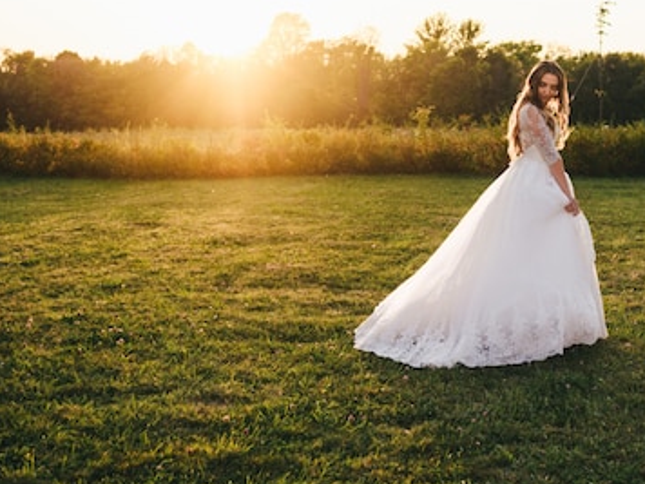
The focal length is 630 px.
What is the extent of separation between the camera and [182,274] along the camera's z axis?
8.59m

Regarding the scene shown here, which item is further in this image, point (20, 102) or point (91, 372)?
point (20, 102)

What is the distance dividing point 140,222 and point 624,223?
356 inches

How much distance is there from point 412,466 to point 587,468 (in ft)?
3.55

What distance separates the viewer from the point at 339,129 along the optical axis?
2093 cm

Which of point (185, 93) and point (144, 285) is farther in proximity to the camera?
point (185, 93)

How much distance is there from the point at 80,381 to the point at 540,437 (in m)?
3.60

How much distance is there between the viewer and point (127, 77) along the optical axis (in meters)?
51.6

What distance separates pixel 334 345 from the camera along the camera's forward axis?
591 cm

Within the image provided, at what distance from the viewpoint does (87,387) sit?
211 inches

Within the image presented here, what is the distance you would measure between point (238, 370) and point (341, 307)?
1.83 m

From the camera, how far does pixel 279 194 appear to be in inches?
609

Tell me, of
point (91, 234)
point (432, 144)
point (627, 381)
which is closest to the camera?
point (627, 381)

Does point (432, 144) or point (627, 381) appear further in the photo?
point (432, 144)

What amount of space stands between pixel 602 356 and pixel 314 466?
9.26 feet

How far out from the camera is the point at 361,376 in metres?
5.21

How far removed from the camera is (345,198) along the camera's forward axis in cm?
1457

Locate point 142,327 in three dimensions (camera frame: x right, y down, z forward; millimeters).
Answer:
(-1754, 828, 6659)

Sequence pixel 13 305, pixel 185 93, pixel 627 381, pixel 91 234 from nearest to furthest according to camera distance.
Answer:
pixel 627 381 → pixel 13 305 → pixel 91 234 → pixel 185 93

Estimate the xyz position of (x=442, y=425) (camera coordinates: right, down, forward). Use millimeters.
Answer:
(845, 1266, 4377)

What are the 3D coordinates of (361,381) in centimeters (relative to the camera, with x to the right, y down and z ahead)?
(33, 111, 513)

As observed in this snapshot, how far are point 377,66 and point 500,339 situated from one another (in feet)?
141

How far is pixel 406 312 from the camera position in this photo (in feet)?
19.0
